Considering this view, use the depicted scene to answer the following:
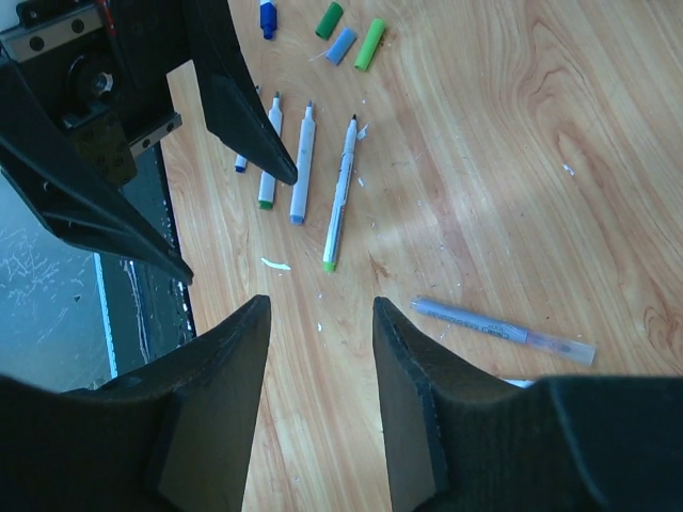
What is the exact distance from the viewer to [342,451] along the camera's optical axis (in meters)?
0.327

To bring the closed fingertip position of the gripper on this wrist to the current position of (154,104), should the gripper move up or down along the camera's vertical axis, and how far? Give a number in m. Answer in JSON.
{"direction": "up", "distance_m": 0.110}

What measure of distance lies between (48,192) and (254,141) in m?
0.112

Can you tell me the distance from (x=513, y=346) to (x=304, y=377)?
0.168 metres

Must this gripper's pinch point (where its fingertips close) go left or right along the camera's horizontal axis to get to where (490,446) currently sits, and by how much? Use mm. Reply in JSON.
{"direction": "right", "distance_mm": 23}

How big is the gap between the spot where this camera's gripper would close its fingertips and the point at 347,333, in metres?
0.193

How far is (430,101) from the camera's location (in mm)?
325

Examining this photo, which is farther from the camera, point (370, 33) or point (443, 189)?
point (370, 33)

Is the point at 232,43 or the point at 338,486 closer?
the point at 232,43

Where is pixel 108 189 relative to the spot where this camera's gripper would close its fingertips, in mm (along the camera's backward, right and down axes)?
(-41, -100, -49)

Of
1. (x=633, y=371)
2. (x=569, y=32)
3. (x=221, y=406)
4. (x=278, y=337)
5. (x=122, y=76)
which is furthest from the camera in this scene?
(x=278, y=337)

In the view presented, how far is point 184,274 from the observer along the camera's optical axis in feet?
0.698

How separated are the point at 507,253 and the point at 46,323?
55.6 centimetres

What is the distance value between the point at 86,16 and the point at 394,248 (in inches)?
9.23

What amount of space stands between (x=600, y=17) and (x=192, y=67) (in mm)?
388

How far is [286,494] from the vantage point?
0.346 metres

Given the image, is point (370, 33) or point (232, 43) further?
point (370, 33)

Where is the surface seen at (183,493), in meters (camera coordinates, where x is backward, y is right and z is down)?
(-0.072, -0.027, 0.042)

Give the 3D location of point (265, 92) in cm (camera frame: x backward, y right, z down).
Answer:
(-40.5, -7.2, -15.8)

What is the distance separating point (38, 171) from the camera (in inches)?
6.84

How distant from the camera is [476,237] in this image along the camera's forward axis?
0.297 m

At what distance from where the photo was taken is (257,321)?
0.126m

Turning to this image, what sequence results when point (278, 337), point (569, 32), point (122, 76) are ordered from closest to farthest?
point (122, 76)
point (569, 32)
point (278, 337)

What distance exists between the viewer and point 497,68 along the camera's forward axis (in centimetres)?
30.3

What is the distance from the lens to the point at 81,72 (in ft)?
0.664

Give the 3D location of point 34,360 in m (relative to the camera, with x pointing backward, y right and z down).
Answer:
(-0.533, -0.394, 0.138)

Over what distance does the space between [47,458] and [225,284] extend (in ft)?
1.212
